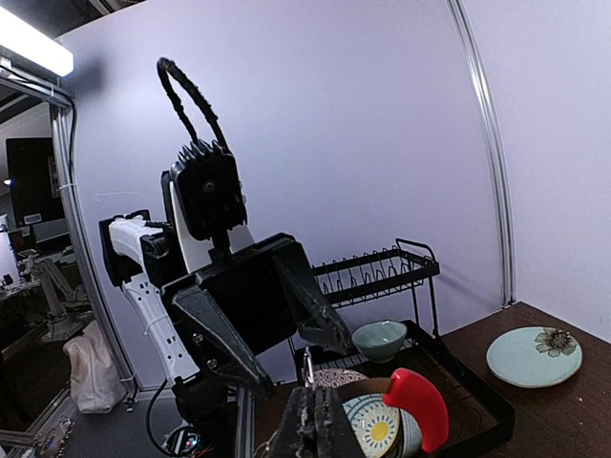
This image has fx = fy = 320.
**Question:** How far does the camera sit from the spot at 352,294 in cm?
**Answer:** 48.1 cm

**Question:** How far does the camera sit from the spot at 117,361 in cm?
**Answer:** 63.7 cm

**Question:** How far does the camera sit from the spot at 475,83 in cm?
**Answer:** 70.0 cm

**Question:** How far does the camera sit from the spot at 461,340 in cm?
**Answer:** 64.3 cm

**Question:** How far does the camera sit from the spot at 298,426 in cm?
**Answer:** 6.9 cm

